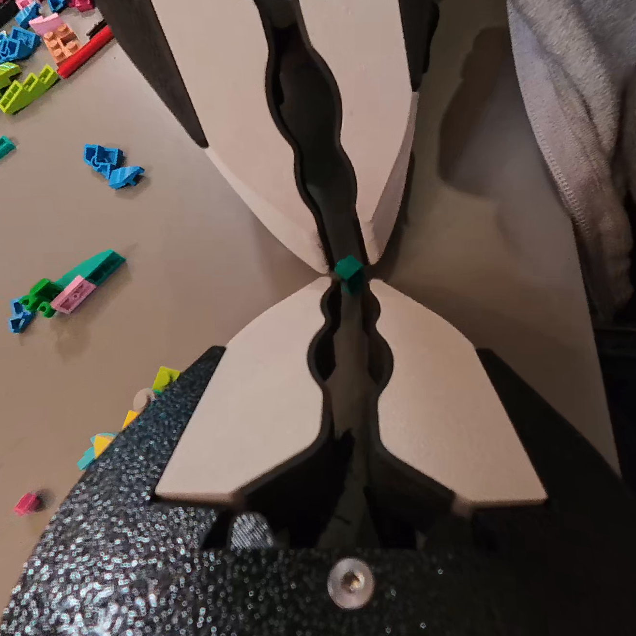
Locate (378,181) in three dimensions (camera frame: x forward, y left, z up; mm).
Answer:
(121, -20, 44)

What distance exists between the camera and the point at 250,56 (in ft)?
0.357

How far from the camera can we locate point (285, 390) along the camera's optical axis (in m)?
0.084

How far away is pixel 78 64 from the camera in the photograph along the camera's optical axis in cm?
21.2

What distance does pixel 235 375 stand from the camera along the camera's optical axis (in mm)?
89

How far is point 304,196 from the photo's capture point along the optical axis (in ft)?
0.405

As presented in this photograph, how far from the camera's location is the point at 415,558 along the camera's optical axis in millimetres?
51

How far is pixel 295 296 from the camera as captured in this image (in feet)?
0.379

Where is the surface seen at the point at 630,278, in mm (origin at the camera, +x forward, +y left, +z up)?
(170, -148, 19)

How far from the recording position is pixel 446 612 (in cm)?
4.6

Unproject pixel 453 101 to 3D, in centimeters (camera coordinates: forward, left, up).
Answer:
(16.5, -6.1, 9.5)

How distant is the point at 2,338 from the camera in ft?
0.573
